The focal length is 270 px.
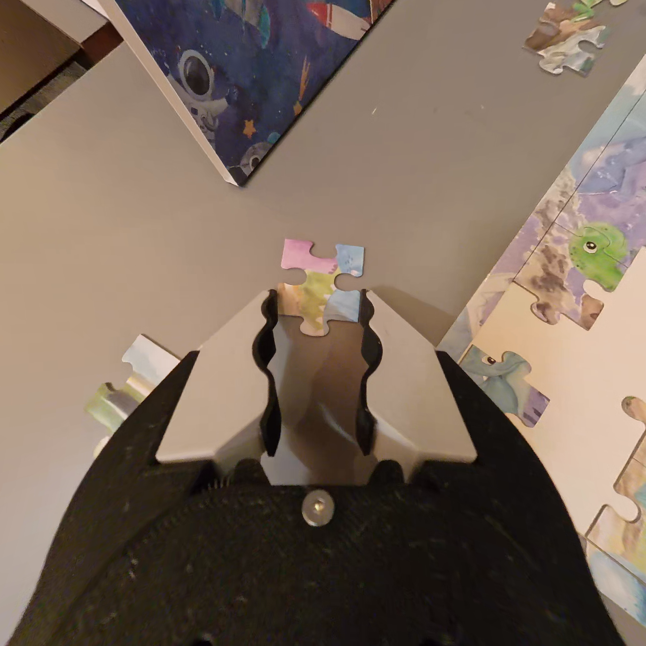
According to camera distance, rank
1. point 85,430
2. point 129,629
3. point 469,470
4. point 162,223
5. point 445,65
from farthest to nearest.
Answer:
point 445,65
point 162,223
point 85,430
point 469,470
point 129,629

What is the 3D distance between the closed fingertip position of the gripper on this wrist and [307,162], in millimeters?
89

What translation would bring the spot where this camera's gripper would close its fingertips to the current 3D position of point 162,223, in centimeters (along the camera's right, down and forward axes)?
(-9.6, -4.5, 0.9)

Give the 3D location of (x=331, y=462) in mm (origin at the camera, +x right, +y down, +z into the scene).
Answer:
(4, 71, 138)

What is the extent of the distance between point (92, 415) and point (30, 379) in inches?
1.55

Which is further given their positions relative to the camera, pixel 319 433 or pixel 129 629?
pixel 319 433

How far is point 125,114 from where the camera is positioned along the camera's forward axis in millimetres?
175

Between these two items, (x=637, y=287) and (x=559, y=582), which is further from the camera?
(x=637, y=287)

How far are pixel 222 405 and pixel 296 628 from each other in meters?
0.048

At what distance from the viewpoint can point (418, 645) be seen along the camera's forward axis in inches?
1.44

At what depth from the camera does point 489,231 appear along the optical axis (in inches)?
6.33

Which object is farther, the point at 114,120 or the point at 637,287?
the point at 114,120

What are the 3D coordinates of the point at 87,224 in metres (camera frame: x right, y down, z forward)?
(-0.139, -0.058, 0.161)

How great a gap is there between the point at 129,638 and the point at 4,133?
28.2 centimetres

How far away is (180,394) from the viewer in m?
0.078

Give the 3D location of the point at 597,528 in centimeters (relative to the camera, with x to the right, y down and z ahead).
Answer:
(13.3, 9.9, 13.1)

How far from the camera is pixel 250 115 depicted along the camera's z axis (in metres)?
0.147

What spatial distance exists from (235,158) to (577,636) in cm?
19.6

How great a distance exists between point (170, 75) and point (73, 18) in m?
0.176

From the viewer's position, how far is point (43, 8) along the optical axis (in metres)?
0.191

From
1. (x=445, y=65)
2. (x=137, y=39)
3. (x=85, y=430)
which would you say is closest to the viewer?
(x=137, y=39)

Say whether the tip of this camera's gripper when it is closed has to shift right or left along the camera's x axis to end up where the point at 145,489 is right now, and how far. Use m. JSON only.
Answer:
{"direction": "left", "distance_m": 0.037}

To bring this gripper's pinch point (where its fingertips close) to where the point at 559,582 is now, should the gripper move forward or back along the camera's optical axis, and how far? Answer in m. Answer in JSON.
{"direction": "back", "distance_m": 0.108}

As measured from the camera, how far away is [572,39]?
0.609 ft

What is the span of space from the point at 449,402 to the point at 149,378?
0.145 metres

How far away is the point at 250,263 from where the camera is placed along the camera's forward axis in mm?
157

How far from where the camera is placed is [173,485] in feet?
0.187
